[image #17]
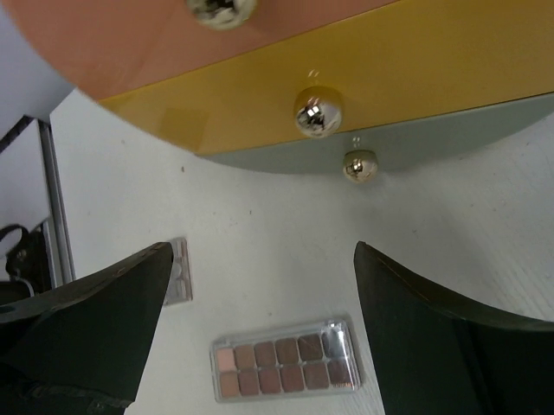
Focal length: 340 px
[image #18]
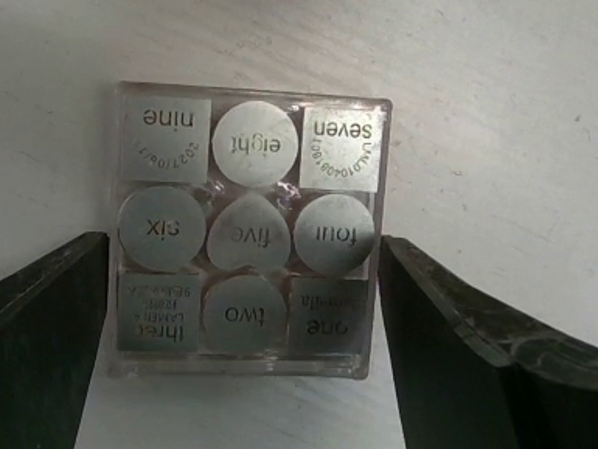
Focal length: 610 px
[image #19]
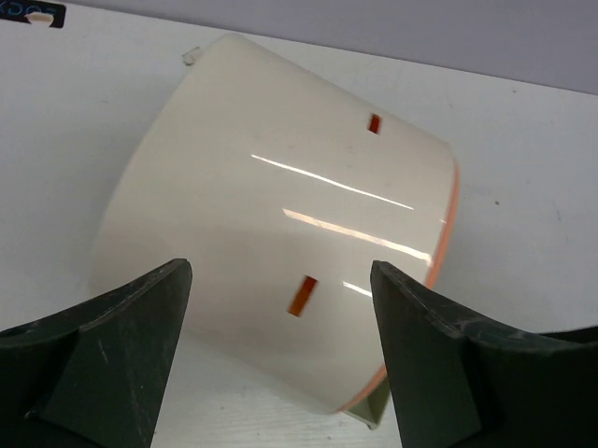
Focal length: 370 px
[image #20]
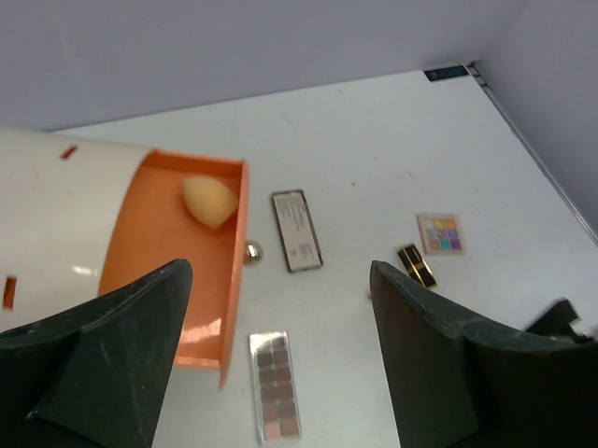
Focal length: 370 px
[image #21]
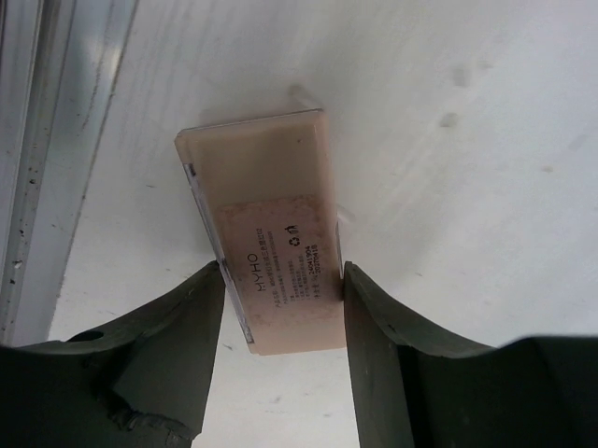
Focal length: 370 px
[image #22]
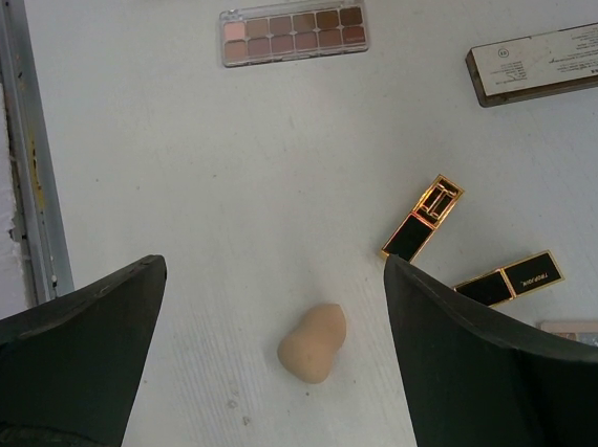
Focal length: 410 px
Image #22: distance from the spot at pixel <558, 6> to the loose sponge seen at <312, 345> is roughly 14.1 inches
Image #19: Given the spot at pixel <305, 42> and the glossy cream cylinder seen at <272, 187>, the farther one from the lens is the spot at pixel <305, 42>.
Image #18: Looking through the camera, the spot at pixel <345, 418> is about 6.5 inches away.
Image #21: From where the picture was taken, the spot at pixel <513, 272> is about 6.7 inches away.
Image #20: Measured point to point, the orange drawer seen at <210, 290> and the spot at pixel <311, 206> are 11.7 inches apart.
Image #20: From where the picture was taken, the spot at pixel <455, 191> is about 25.4 inches away.
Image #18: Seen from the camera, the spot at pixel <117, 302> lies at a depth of 5.7 inches.
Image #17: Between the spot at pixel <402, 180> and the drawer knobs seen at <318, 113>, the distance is 5.5 inches.
